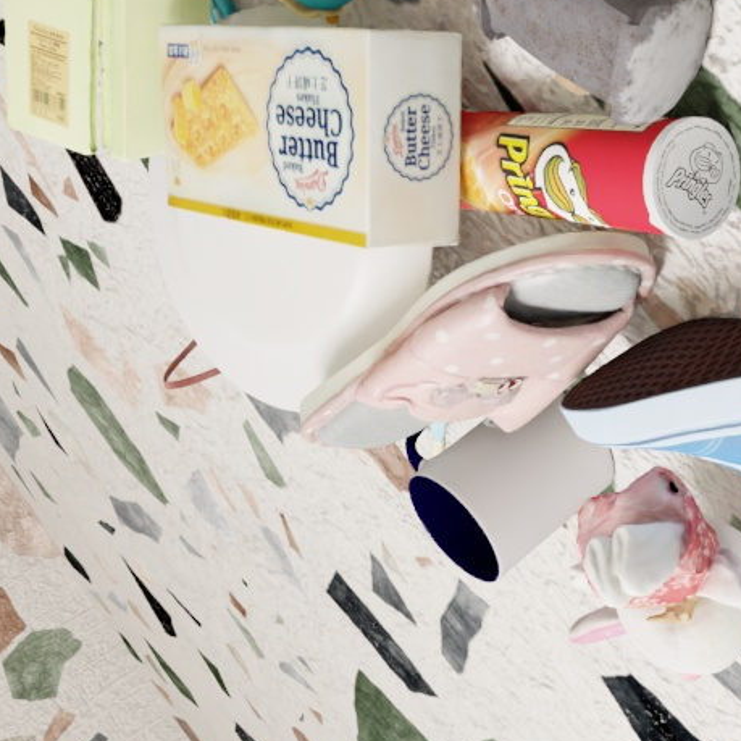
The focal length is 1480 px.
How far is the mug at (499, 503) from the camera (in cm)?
89.0
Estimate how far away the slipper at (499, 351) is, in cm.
78.0
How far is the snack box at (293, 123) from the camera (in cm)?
77.0
